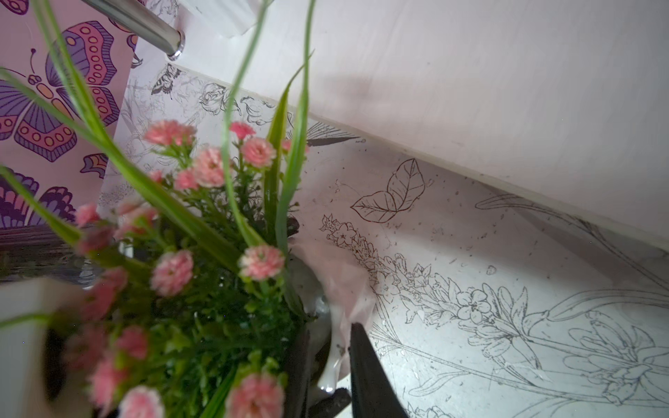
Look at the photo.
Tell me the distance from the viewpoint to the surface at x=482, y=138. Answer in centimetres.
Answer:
about 11.8 centimeters
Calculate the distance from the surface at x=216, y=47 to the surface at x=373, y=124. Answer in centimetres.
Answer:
about 18.0 centimeters
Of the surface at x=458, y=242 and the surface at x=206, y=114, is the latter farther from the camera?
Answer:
yes
